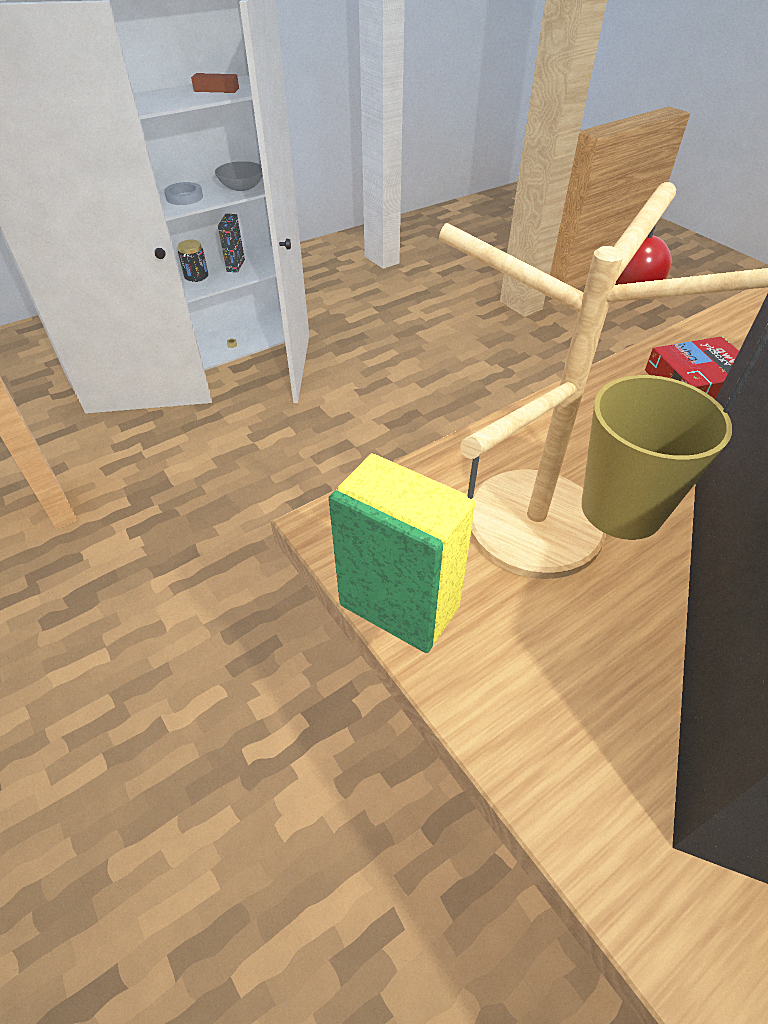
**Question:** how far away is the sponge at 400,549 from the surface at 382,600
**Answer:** 51 millimetres

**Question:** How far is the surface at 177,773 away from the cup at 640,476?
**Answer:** 1145 millimetres

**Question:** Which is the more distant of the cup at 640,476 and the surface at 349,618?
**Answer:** the surface at 349,618

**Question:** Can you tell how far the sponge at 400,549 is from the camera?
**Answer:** 284 millimetres

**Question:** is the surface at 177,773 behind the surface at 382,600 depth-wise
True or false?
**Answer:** true

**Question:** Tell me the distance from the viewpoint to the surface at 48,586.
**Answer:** 1502 millimetres

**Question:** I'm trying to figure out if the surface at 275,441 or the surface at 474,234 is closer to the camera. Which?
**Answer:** the surface at 275,441

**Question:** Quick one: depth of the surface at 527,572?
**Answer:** 467 millimetres

